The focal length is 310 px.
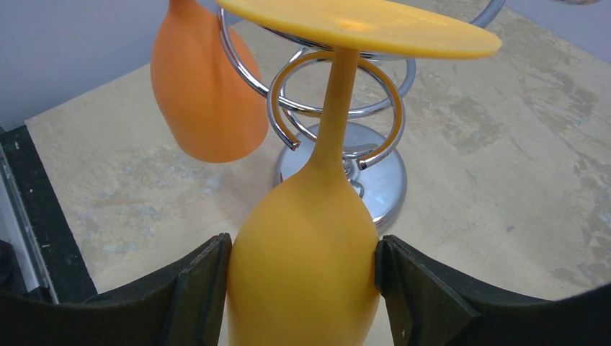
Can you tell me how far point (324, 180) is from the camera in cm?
11.3

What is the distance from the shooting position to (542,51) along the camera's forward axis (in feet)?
1.523

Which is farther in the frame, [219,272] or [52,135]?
[52,135]

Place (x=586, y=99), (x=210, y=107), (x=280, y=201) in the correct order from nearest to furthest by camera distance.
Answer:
(x=280, y=201), (x=210, y=107), (x=586, y=99)

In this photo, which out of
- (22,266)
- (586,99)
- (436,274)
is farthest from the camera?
(586,99)

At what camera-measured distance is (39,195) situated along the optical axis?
13.86 inches

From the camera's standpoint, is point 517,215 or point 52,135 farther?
point 52,135

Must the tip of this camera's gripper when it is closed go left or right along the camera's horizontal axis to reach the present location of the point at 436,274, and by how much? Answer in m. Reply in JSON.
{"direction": "right", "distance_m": 0.035}

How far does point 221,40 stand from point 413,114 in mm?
287

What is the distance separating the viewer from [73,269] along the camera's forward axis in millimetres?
312

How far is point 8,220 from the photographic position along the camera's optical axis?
0.331 m

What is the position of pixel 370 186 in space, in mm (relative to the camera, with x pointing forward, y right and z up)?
(333, 63, -10)

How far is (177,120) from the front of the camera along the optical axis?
219mm

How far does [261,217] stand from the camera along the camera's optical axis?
116mm

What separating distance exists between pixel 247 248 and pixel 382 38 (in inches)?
3.11

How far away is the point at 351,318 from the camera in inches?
4.54

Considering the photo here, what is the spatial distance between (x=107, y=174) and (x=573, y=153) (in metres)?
0.557

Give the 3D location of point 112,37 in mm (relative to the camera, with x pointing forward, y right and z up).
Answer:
(422, -271, 190)

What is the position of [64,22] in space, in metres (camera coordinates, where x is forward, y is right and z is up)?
(0.380, -0.303, 0.190)

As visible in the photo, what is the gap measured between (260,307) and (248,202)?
23.8 cm

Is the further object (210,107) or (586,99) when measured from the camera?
(586,99)

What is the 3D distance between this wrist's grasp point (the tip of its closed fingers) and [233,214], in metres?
0.207

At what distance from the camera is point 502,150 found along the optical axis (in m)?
0.378

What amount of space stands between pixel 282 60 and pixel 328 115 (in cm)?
38.4

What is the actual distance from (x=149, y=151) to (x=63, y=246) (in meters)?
0.133

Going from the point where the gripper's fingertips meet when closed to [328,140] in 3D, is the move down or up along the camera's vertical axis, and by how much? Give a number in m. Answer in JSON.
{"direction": "up", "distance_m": 0.039}

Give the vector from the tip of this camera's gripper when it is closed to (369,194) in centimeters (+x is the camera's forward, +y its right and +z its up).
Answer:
(18.1, 6.3, 0.8)
